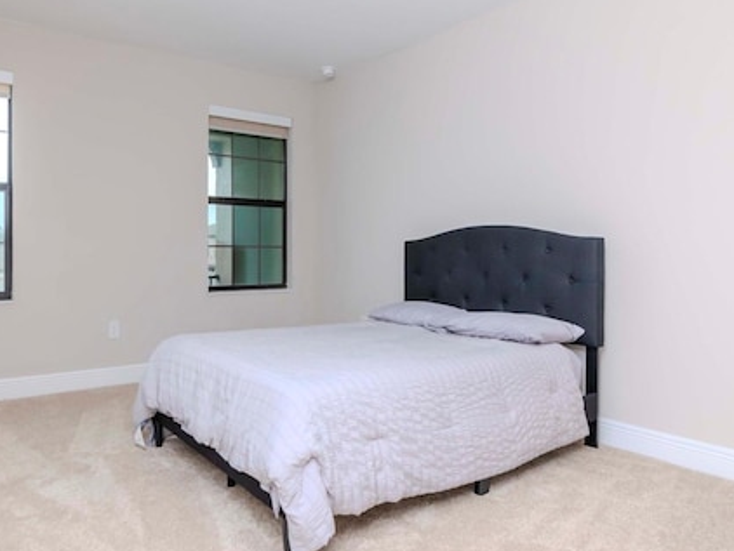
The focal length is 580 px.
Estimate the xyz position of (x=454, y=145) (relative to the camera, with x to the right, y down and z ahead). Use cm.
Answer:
(55, -85, 383)

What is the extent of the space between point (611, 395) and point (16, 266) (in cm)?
357

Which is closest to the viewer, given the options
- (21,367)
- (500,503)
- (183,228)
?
(500,503)

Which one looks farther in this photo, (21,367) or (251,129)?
(251,129)

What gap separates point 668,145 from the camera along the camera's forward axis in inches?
113

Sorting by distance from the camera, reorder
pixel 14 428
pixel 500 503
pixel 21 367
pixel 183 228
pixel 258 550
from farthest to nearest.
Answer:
pixel 183 228, pixel 21 367, pixel 14 428, pixel 500 503, pixel 258 550

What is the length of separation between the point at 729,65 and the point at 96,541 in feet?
10.3

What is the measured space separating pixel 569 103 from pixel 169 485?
2.73m

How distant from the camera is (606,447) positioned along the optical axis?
308cm

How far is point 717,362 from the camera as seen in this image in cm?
276

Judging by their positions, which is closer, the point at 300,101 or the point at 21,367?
the point at 21,367

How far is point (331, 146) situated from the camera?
16.0 feet

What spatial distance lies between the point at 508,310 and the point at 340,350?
1188 mm

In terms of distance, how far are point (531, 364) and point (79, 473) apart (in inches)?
79.6

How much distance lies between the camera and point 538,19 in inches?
131

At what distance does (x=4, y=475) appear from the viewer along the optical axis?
7.71ft

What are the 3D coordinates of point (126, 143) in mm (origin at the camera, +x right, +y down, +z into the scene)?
(-1725, -948, 3955)

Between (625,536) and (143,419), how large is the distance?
2062 millimetres

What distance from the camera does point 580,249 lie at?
3042mm

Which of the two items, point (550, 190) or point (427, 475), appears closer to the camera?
point (427, 475)

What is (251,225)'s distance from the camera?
188 inches

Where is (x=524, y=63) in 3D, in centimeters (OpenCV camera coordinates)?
(88, -121, 341)

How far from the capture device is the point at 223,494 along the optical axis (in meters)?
2.29
